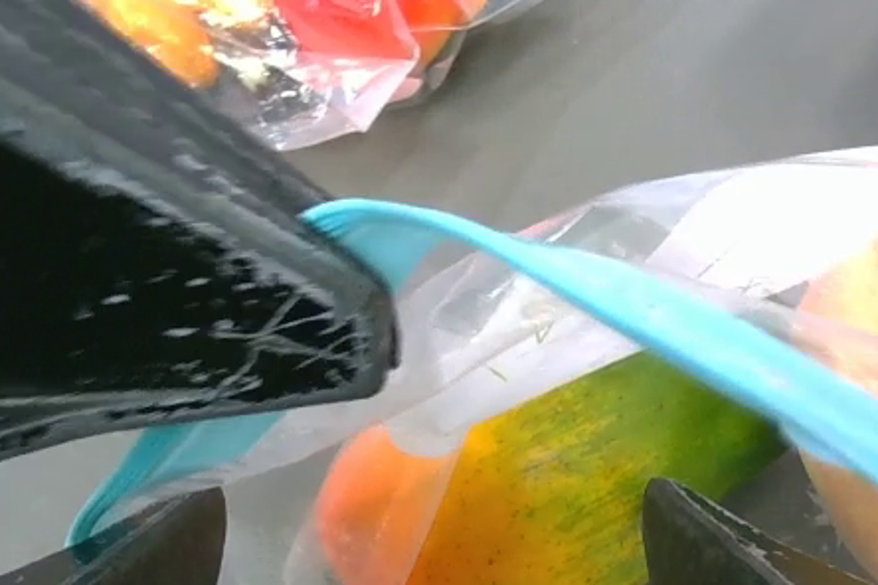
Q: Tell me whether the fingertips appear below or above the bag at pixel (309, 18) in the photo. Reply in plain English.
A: In the photo, the fingertips are below the bag at pixel (309, 18).
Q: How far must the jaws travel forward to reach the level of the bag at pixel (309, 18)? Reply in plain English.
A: The bag at pixel (309, 18): 168 millimetres.
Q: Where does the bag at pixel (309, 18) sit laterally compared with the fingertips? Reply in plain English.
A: Should be 41 millimetres to the left.
